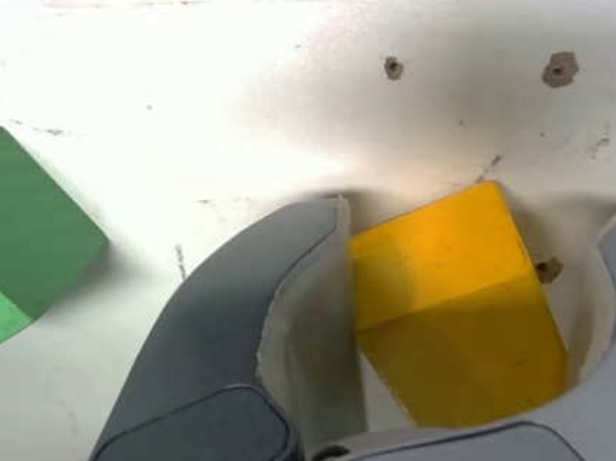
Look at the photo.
Could you check which is nearer to the camera, the spot at (368, 332) or the spot at (129, 194)?
The spot at (368, 332).
What is the depth value of the spot at (421, 348)?
0.123 m.
What distance is there between the spot at (494, 83) and the spot at (125, 161)?
0.096 m.
Is the spot at (125, 161) less than 0.06 m out from the lens? True or false?
False.
For this image, determine the depth of the spot at (42, 50).
0.142 m.
I'm checking: the spot at (494, 83) further than 0.071 m from the camera? True or false?
True.
The spot at (368, 332) from the spot at (452, 257), distance?
0.025 m.
